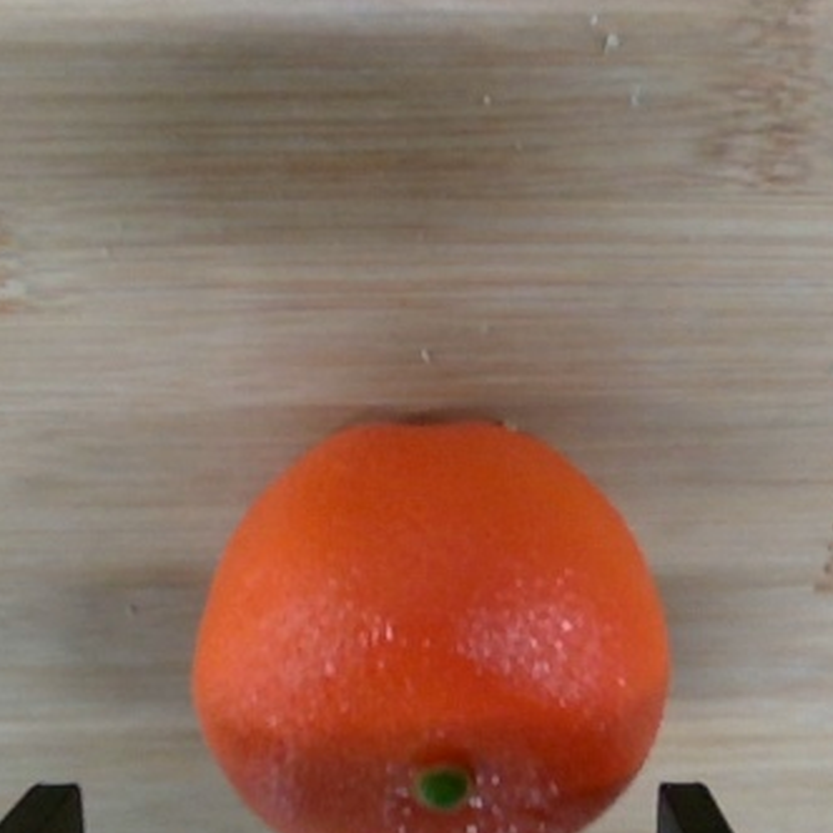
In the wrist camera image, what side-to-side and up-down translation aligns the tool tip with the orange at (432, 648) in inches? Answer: 0.4in to the right, 1.5in up
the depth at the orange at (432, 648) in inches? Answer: 5.0in
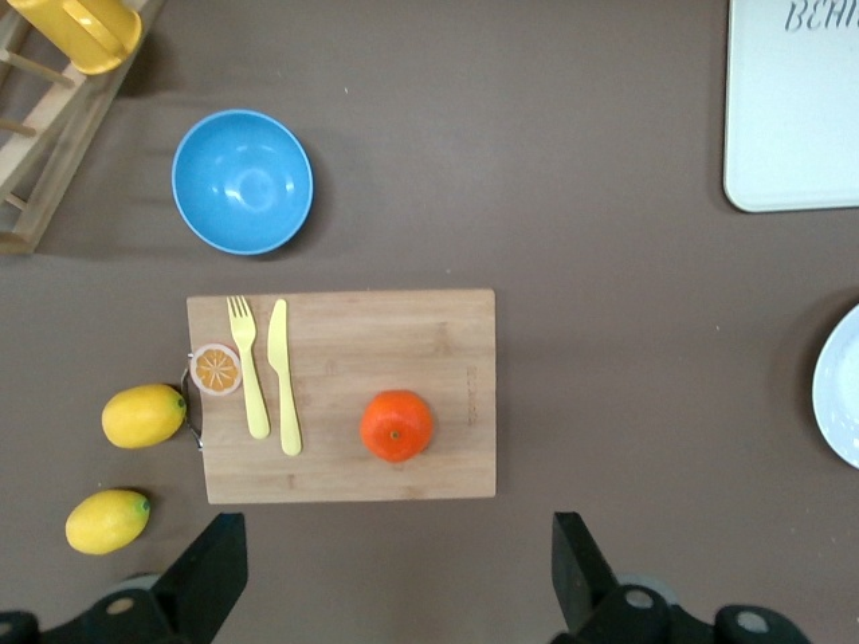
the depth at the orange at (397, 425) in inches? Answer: 20.4in
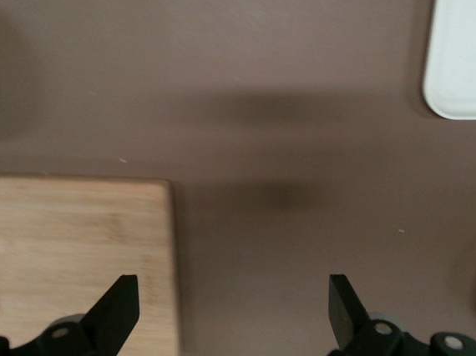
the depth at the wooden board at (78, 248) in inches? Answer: 14.0in
